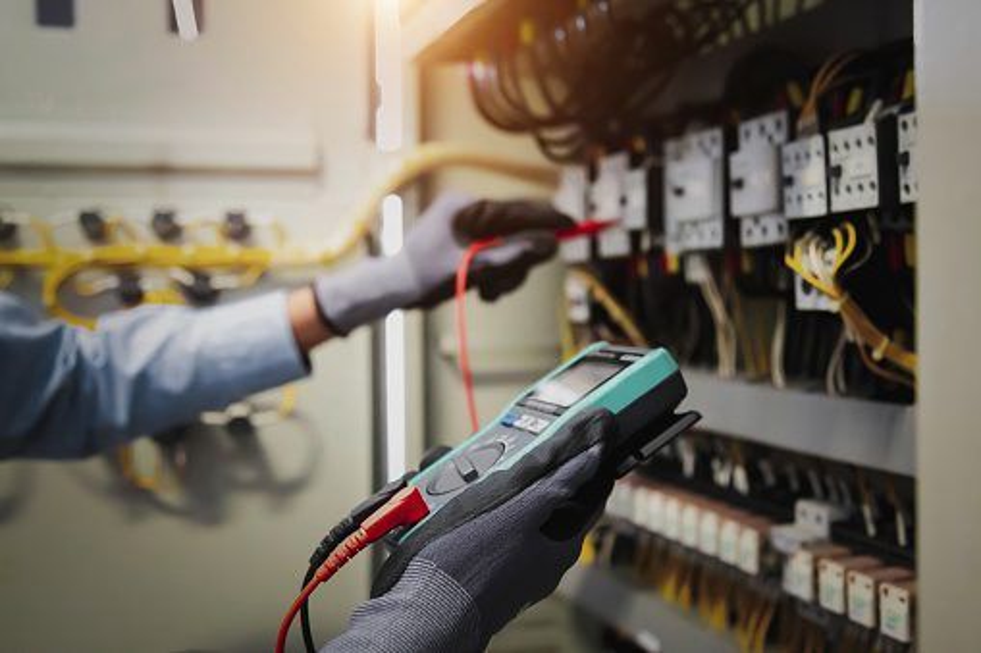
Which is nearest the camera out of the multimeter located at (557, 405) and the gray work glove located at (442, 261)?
The multimeter.
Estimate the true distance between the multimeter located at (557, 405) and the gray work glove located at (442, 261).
10.2 inches.
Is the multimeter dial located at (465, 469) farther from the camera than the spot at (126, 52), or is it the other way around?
The spot at (126, 52).
